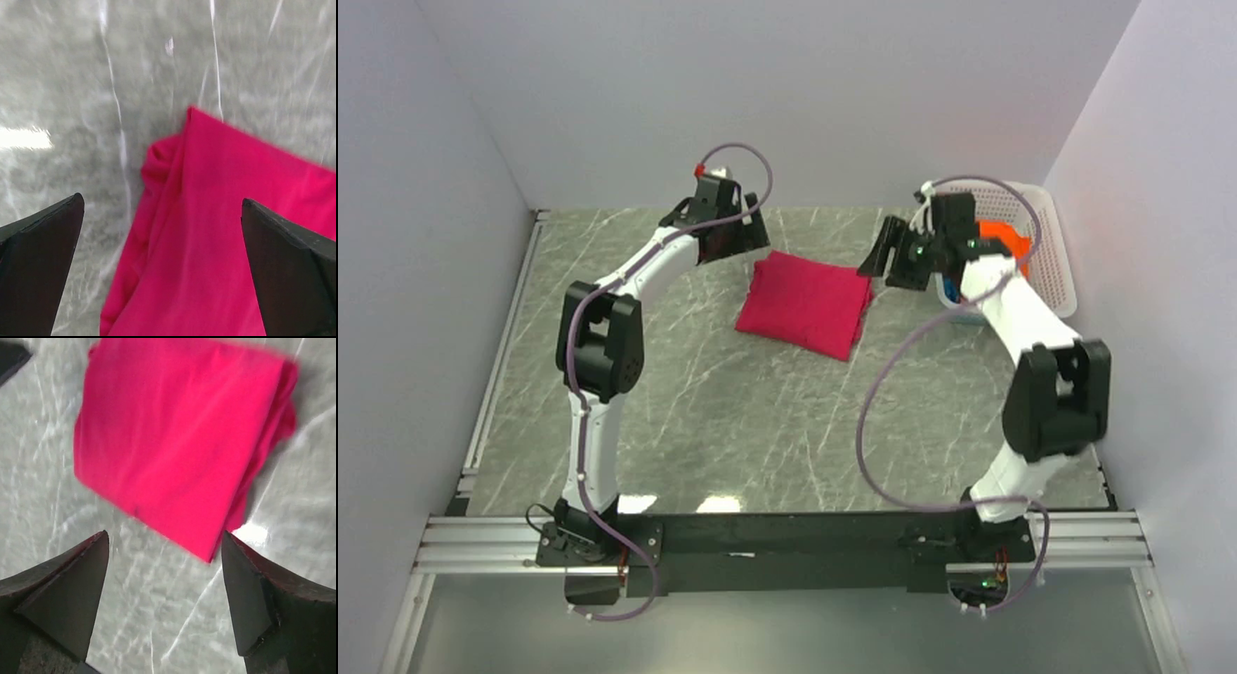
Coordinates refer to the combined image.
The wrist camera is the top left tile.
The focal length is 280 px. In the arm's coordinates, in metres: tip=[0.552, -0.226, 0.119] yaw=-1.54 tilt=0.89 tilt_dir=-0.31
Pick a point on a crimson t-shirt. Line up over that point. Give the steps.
Crimson t-shirt: pixel (230, 239)
Where the gripper would land: (124, 184)
Error right in the image ≈ 0.093 m
Error up in the image ≈ -0.052 m
Image right, in the arm's axes = (cos(yaw), sin(yaw)) = (cos(-1.54), sin(-1.54)) = (0.031, -1.000)
Image up, in the arm's axes = (-sin(yaw), cos(yaw)) = (1.000, 0.031)
Move = error right × image right + error up × image up = 0.093 × (0.031, -1.000) + (-0.052) × (1.000, 0.031) = (-0.049, -0.095) m
Target = tip + move = (0.552, -0.226) + (-0.049, -0.095) = (0.503, -0.321) m
Length of the move = √((-0.049)² + (-0.095)²) = 0.107 m
Already lined up (within 0.02 m)? 0.107 ≥ 0.02, so no
